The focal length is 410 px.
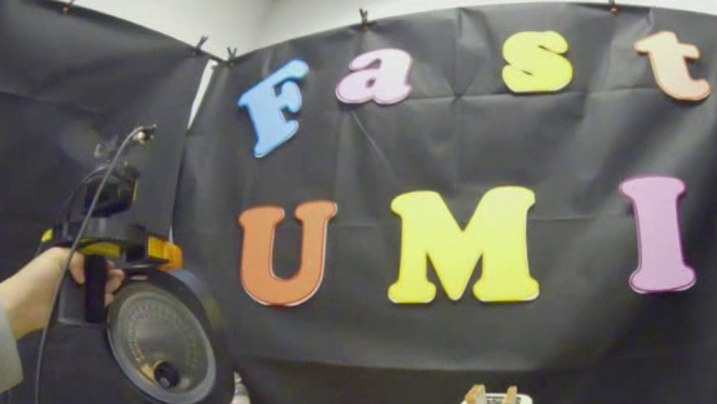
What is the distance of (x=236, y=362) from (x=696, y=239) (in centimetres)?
130.8

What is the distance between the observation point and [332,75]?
1.288 meters

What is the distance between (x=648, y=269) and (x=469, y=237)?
438 mm

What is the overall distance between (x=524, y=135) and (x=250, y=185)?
0.824 meters

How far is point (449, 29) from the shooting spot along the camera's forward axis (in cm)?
120.5

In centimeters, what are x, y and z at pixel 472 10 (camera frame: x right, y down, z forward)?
(32.3, -76.2, 120.1)

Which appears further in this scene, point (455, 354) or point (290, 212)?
point (290, 212)

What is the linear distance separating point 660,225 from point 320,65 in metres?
1.172

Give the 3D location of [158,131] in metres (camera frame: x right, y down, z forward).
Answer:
(-0.755, -0.320, 1.333)

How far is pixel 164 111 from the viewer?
136.8 centimetres

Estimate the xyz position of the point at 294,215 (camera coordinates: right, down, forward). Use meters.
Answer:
(-0.187, 0.039, 1.153)

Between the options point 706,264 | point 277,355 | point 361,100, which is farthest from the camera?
point 361,100

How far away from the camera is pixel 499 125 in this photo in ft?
3.325

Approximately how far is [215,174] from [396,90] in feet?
2.159

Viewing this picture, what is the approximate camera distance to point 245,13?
6.834 feet

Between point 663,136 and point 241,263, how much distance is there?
1.248 metres

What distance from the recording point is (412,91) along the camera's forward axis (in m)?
1.160

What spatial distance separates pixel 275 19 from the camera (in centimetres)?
193.9

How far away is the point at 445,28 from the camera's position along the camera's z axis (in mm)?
1212

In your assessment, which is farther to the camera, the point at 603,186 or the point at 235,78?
the point at 235,78

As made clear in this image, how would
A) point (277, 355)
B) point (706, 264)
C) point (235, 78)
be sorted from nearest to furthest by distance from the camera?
point (706, 264)
point (277, 355)
point (235, 78)

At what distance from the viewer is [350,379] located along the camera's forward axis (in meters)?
0.919

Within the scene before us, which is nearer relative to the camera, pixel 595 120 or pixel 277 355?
pixel 595 120
